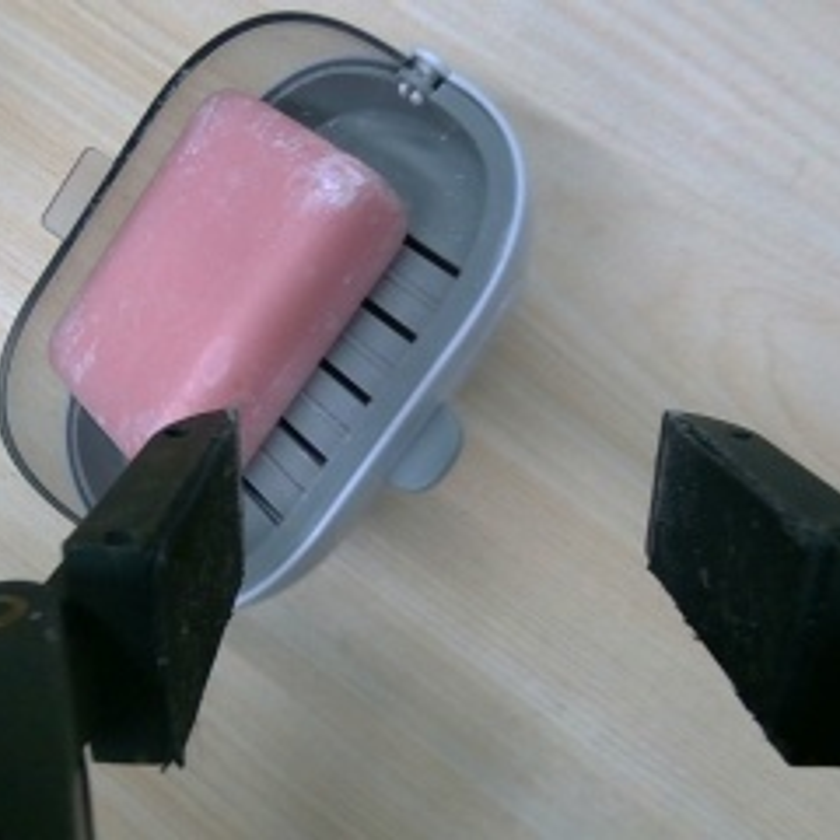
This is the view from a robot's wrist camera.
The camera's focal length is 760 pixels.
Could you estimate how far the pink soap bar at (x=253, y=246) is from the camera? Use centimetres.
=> 14.9
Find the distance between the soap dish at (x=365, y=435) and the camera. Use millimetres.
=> 167
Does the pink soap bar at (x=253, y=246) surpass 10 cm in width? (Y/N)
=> N
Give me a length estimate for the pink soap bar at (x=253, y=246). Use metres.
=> 0.074
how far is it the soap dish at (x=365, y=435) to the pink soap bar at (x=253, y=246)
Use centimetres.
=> 4.7
